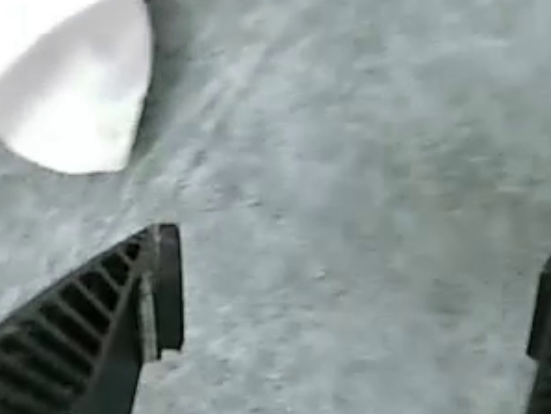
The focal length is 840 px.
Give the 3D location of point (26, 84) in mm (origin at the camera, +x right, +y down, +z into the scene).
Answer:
(-50, -24, 165)

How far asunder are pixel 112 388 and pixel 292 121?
105 millimetres

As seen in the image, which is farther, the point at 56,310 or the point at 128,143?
the point at 128,143

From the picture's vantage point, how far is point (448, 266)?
8.21 inches

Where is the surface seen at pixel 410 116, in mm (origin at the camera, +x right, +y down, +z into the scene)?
(32, -21, 199)

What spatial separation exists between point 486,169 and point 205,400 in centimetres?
8.8

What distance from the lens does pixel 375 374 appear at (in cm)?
21.4

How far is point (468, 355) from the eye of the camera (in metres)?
0.214

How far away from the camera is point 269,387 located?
0.700ft

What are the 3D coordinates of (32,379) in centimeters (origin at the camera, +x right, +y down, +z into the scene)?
(-2.7, 1.9, 9.6)

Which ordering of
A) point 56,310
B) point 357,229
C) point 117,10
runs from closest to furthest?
point 56,310 < point 117,10 < point 357,229

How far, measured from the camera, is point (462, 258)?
20.8cm

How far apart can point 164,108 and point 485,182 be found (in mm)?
78

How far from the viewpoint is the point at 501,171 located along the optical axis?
0.668 feet

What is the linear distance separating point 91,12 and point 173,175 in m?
0.052

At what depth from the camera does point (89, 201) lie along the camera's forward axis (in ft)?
0.656

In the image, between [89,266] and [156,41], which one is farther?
[156,41]

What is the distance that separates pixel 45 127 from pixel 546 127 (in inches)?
4.51

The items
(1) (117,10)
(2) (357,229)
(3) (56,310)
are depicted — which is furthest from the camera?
(2) (357,229)

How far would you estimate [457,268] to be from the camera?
0.209 m

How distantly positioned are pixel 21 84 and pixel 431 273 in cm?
10.6

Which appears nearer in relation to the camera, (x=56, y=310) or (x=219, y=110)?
(x=56, y=310)

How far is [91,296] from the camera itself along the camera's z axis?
113mm
